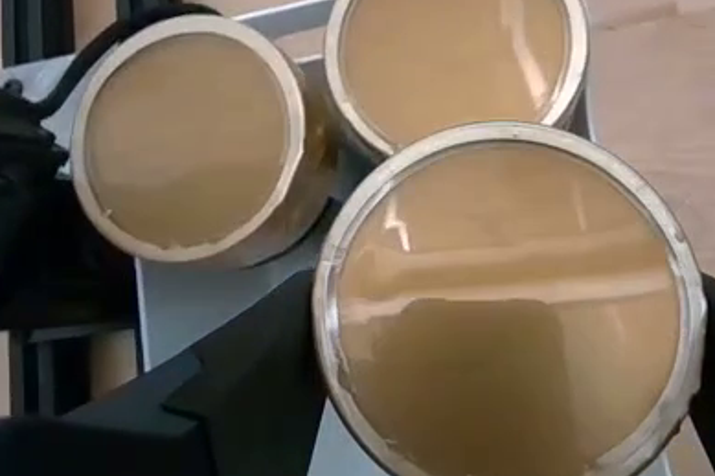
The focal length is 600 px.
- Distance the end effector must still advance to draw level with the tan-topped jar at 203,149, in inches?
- Still 1.3 in.
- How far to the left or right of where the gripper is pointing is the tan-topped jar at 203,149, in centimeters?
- About 6.3 cm left.
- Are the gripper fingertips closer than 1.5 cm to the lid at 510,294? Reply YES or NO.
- NO
